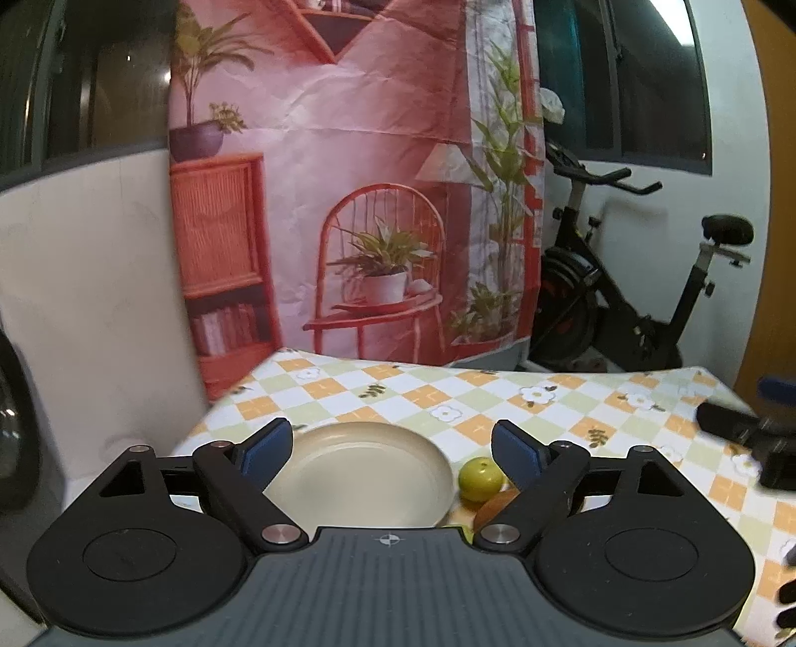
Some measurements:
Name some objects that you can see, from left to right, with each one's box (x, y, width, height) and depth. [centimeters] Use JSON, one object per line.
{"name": "printed fabric tapestry", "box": [169, 0, 375, 401], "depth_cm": 89.3}
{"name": "beige round plate", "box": [265, 422, 189, 115], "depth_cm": 38.6}
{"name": "green apple", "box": [458, 457, 47, 46], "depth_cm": 33.5}
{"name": "brown round fruit", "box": [473, 487, 46, 46], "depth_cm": 27.2}
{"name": "black exercise bike", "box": [529, 142, 225, 229], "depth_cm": 135.5}

